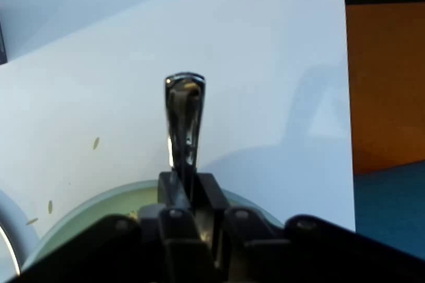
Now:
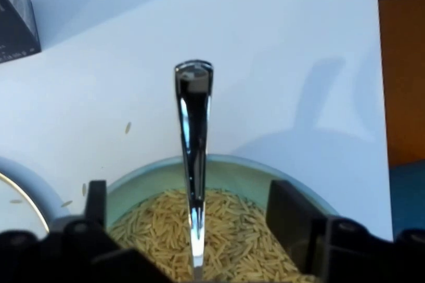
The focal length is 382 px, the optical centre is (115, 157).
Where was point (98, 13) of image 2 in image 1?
[67, 23]
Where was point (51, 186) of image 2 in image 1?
[16, 203]
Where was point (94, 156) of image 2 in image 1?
[61, 172]
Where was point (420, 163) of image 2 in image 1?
[387, 172]
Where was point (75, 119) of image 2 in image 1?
[41, 133]
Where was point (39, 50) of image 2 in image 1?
[5, 60]
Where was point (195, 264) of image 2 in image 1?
out of view
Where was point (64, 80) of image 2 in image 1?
[30, 93]
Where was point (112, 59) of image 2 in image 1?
[80, 72]
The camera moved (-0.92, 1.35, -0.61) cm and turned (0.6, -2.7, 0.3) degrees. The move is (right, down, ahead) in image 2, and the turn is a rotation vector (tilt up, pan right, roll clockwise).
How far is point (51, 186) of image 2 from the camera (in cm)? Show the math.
In image 1: (16, 203)
Lens distortion: small
Corrected for the turn = (16, 203) rotated by (-0.6, 2.7, -0.3) degrees = (35, 207)
Parallax in y = 207 - 186 = 21 px
Pixels from centre = 207 - 157 = 50 px
Depth = (focal length · move down - pixels from centre · move ahead) / parallax = (382 · 1.35 - 50 · (-0.61)) / 21 = (515.7 - (-30.5)) / 21 = 546.2 / 21 = 26.0 cm
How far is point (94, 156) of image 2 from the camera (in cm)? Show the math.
In image 1: (61, 172)
Lens distortion: small
Corrected for the turn = (61, 172) rotated by (-0.6, 2.7, -0.3) degrees = (79, 176)
Parallax in y = 176 - 156 = 20 px
Pixels from centre = 176 - 157 = 19 px
Depth = (focal length · move down - pixels from centre · move ahead) / parallax = (382 · 1.35 - 19 · (-0.61)) / 20 = (515.7 - (-11.59)) / 20 = 527.29 / 20 = 26.4 cm
